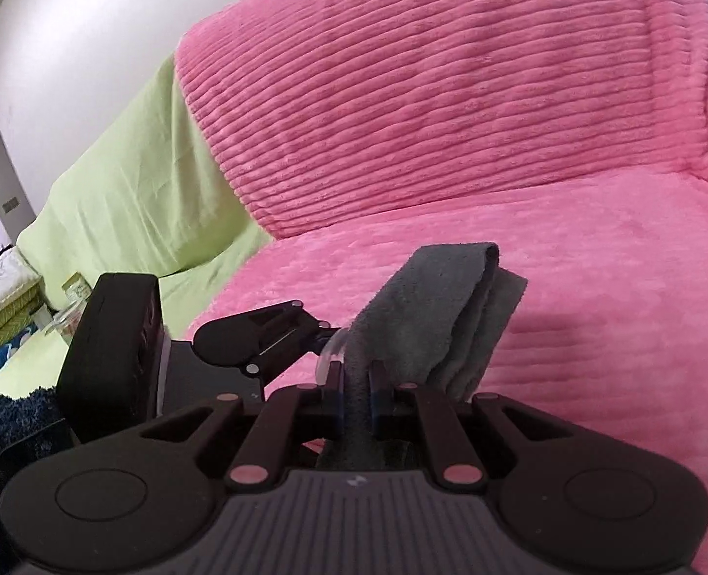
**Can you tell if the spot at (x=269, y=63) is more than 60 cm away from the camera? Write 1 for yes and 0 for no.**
0

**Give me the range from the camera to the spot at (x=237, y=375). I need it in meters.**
0.215 m

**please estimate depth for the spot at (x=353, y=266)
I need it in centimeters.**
47.3 cm

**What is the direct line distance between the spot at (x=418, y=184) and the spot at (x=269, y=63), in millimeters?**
289 mm

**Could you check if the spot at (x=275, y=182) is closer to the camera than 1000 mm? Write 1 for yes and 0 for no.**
1

